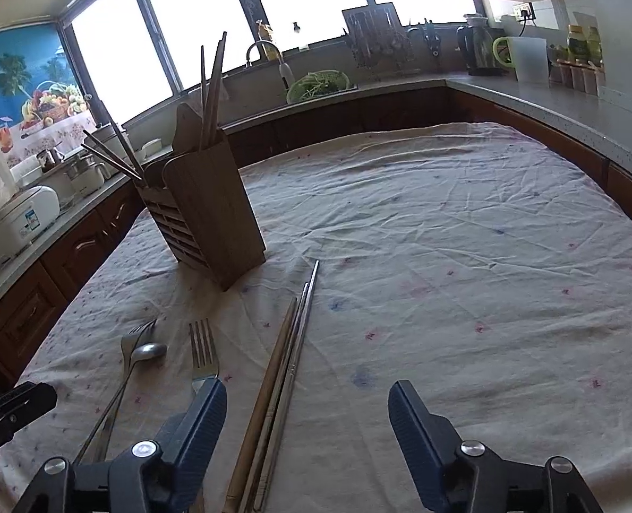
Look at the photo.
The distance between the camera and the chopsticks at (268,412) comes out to 18.1 centimetres.
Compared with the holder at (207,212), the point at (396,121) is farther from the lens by 90.1 centimetres.
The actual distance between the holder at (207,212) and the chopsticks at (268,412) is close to 18.4 centimetres.
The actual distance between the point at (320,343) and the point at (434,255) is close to 12.6 centimetres.
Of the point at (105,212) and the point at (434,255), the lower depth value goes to the point at (434,255).
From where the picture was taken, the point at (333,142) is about 57.3 centimetres away.
